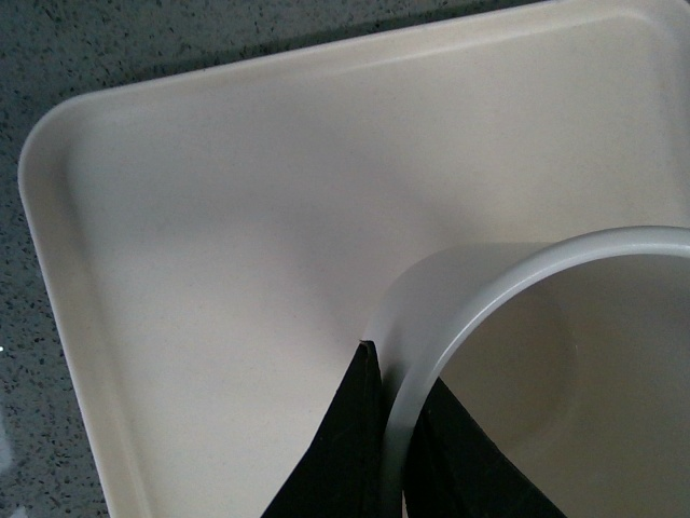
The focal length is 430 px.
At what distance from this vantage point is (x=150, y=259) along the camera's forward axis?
17.5 centimetres

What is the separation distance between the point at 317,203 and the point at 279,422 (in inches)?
3.66

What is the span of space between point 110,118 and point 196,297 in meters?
0.080

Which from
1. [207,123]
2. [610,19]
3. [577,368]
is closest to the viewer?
[577,368]

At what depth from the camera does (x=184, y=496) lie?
0.173 m

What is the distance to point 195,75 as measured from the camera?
172 mm

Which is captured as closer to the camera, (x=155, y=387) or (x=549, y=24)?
(x=155, y=387)

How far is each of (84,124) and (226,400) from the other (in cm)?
12.5

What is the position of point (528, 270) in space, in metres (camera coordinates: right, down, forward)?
(0.030, 0.001, 0.069)

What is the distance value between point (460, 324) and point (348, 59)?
152 millimetres

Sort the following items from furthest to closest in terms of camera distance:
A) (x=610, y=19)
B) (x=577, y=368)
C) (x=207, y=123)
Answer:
(x=610, y=19) > (x=207, y=123) > (x=577, y=368)

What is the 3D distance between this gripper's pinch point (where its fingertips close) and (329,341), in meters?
0.082

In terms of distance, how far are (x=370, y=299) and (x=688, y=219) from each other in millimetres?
158

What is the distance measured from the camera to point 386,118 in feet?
0.615

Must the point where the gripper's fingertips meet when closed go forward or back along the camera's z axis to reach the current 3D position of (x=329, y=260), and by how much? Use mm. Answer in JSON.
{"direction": "forward", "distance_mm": 81}

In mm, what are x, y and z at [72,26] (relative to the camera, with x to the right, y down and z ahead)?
(-111, -98, 174)

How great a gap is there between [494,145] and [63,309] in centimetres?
19.2

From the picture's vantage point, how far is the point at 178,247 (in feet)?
0.579

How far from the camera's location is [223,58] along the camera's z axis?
179 mm

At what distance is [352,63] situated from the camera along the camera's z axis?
0.607 ft

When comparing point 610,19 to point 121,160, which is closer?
point 121,160

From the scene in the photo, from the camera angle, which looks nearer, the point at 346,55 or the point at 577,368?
the point at 577,368

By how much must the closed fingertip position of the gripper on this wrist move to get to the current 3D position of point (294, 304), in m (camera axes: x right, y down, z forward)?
(-0.029, -0.005, 0.079)

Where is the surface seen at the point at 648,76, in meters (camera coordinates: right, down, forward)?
(0.145, -0.090, 0.203)

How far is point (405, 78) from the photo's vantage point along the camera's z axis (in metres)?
0.189

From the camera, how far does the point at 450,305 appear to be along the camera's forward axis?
7.5 centimetres

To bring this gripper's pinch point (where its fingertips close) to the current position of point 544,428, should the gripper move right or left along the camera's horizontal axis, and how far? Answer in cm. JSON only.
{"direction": "right", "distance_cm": 6.6}
